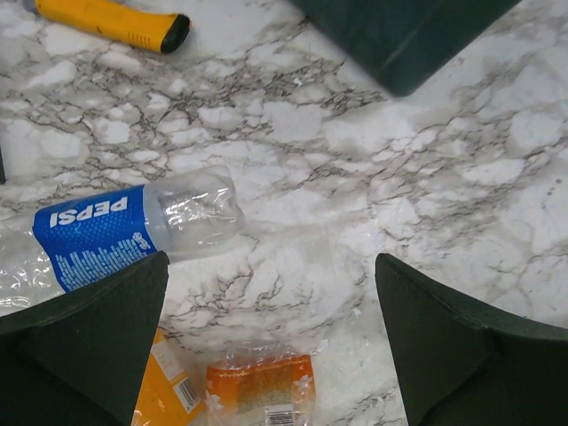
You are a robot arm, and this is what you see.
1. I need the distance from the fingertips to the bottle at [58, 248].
18 cm, roughly.
